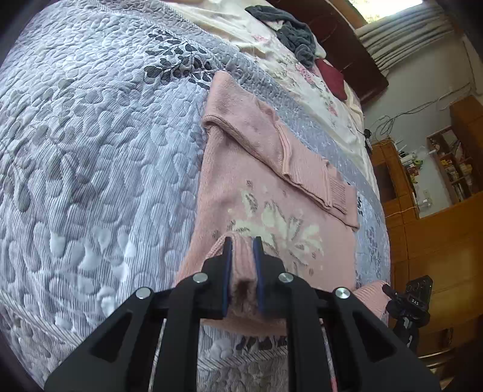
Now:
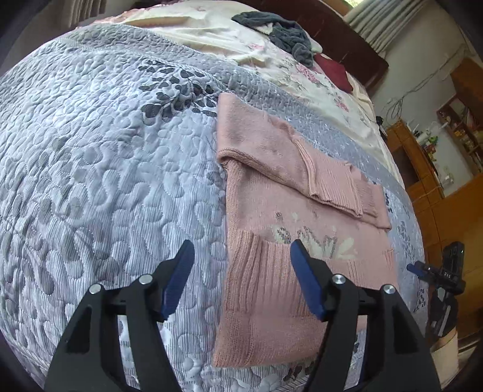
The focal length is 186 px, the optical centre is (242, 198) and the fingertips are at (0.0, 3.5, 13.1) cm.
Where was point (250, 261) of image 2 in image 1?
[216, 216]
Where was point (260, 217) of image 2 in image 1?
[232, 180]
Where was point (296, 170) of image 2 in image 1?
[273, 151]
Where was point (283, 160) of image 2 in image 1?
[262, 139]
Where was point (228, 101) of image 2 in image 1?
[222, 78]
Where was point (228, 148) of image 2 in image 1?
[214, 115]
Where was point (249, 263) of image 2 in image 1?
[215, 218]
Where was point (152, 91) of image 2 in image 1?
[157, 56]
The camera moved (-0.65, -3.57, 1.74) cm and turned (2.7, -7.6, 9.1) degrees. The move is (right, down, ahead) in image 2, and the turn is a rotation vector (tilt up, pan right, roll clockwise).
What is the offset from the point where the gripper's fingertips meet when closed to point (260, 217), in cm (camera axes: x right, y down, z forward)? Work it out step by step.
Same point in image 1: (232, 180)
Lens distortion: small
Without the rotation = (232, 180) rotated by (-2.7, 7.6, -9.1) degrees = (255, 189)
Shift in y = 189 - 217 = -28 px
Pixels from centre = 189 - 198 = -9 px
Depth = (focal length * move down - pixels from centre * move ahead) / shift = (186 * (-3.57) - (-9) * 1.74) / (-28) = (-664.02 - (-15.66)) / (-28) = -648.36 / (-28) = 23.2 cm
Right of the camera = (x - centre x) * depth / focal length = (260 - 242) * 23.2 / 186 = 2.2 cm
Down from the camera = (y - centre y) * depth / focal length = (217 - 198) * 23.2 / 186 = 2.4 cm
From the fingertips = (right, down, depth) - fingertips = (2.2, 2.4, 23.2) - (0.0, 3.5, 13.1) = (2.2, -1.1, 10.1) cm
Would the fingertips close on that exact spot? no
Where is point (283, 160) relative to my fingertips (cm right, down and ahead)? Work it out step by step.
Same point in image 1: (262, 139)
Lens distortion: too large to triangulate
Depth by eye ≈ 30.2 cm
Right of the camera = (x - centre x) * depth / focal length = (283 - 242) * 30.2 / 186 = 6.7 cm
Down from the camera = (y - centre y) * depth / focal length = (160 - 198) * 30.2 / 186 = -6.2 cm
From the fingertips = (right, down, depth) - fingertips = (6.7, -6.2, 30.2) - (0.0, 3.5, 13.1) = (6.7, -9.7, 17.1) cm
Would the fingertips close on that exact spot? no
